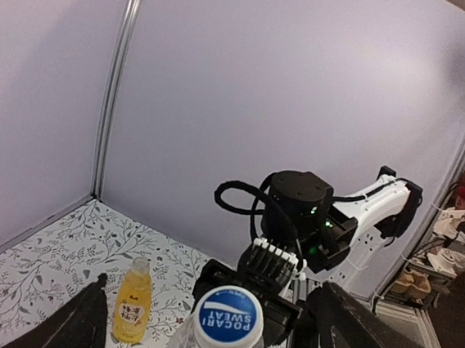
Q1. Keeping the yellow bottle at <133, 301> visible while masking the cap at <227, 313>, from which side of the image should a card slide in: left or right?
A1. right

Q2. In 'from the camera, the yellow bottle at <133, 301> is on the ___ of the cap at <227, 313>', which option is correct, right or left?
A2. left

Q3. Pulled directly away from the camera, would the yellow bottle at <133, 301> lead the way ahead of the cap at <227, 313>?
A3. yes

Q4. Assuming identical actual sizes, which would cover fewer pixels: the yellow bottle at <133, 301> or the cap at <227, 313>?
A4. the yellow bottle

